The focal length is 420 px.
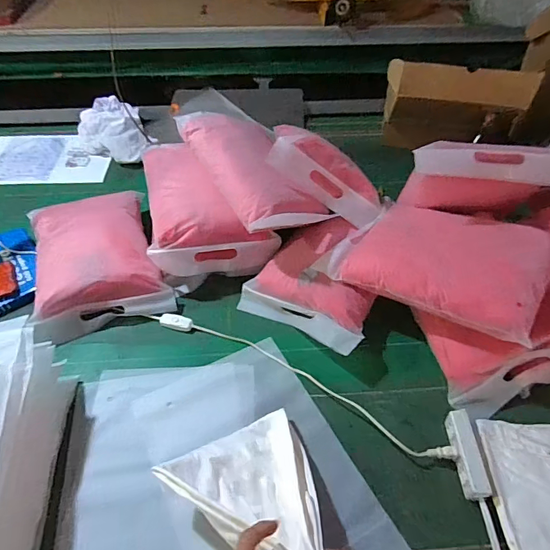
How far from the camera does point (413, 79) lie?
86.8cm

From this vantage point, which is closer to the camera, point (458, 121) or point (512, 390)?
point (512, 390)

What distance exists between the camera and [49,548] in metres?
0.518

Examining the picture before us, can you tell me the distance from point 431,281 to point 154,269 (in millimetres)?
471

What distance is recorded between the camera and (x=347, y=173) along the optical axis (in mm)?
787

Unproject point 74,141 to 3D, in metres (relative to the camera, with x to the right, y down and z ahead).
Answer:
(-0.545, -0.363, 1.137)

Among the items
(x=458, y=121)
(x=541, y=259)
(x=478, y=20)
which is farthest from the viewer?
(x=478, y=20)

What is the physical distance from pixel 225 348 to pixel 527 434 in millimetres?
473

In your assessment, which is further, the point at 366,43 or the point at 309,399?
the point at 366,43

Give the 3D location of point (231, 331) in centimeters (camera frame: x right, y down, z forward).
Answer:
(-7.7, 10.0, 74.1)

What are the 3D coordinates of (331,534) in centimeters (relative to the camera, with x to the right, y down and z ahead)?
(7.2, 33.3, 53.4)

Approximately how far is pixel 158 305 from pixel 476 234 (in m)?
0.544

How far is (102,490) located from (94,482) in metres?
0.017

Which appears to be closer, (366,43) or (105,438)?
(105,438)

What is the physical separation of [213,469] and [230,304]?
0.306 m

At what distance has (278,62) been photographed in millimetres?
1914

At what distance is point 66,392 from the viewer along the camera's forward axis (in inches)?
25.10

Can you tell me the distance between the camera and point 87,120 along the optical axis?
1.131 meters

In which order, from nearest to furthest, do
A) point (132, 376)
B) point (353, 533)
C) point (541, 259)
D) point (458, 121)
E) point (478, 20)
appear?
point (353, 533)
point (541, 259)
point (132, 376)
point (458, 121)
point (478, 20)

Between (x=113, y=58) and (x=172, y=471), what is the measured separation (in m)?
1.913

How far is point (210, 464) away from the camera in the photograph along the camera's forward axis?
0.550 metres

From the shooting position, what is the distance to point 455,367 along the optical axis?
649 millimetres

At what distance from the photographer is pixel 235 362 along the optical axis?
69.6 cm
